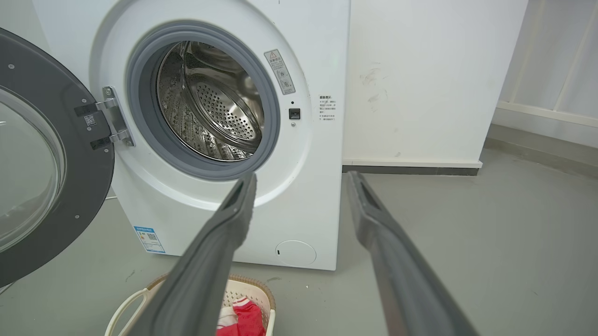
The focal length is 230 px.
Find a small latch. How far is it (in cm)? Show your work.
Location: (109, 106)
Opposite edges: (96, 102), (128, 145)
Size in pixels = √((128 − 96)² + (145 − 102)²) = 54 px
Physical size ≈ 11.6 cm
Distance from the camera = focal length × physical size ÷ size in pixels = 230 × 11.6 ÷ 54 = 49.4 cm
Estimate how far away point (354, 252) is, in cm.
74.1
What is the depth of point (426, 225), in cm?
82.6
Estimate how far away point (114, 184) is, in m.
0.607
